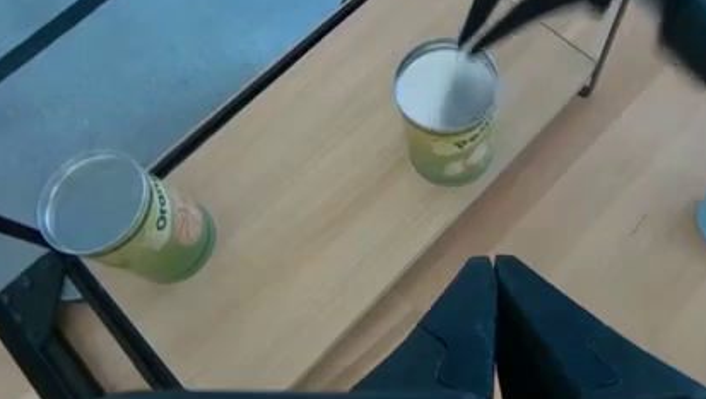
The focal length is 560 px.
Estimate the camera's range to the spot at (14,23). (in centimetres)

181.4

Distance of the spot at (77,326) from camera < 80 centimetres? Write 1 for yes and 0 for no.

1

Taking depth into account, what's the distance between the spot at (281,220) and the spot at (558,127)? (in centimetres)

25.3

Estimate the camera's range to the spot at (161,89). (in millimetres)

1620

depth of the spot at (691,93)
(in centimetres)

46.1

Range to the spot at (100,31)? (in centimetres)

174.0

